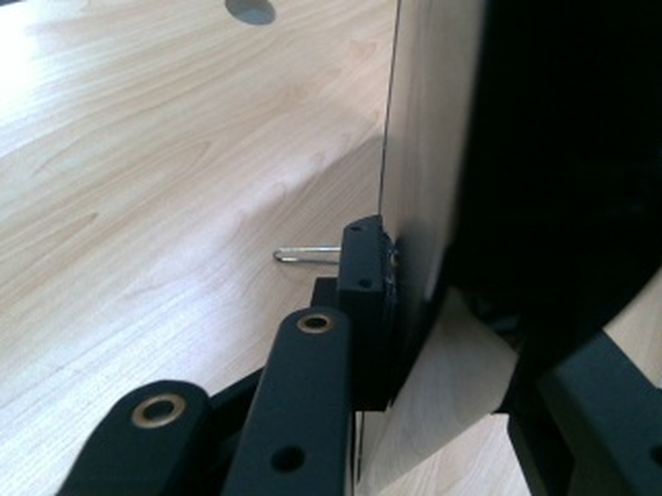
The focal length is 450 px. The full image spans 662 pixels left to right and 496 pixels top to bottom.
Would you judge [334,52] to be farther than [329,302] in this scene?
Yes

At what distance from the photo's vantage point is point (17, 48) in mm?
348

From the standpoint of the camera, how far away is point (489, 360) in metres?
0.063

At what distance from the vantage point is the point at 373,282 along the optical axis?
8.4 centimetres

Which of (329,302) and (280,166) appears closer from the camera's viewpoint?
(329,302)

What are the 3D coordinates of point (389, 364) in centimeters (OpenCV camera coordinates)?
(1.1, 2.2, 8.4)

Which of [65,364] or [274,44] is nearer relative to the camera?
[65,364]

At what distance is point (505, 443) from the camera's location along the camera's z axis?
30.5cm

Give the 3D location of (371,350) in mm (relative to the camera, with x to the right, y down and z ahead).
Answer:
(8, 19, 83)

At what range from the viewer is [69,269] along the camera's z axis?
284mm

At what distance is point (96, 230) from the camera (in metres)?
0.299

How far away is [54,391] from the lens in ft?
0.826

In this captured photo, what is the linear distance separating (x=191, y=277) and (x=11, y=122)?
163 millimetres

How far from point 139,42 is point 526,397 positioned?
41.6 cm

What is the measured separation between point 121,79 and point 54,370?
225mm

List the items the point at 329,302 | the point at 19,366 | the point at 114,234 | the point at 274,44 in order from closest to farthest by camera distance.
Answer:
the point at 329,302
the point at 19,366
the point at 114,234
the point at 274,44

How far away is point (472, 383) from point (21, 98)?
0.375 meters

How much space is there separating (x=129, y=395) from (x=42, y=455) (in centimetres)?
22.6

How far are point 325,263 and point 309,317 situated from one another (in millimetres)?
255

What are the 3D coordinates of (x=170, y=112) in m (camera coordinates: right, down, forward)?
(-0.124, -0.105, 0.359)

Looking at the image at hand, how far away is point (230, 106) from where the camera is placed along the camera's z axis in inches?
14.91

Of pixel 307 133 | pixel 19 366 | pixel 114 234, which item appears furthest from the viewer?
pixel 307 133

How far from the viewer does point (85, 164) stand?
31.9 centimetres
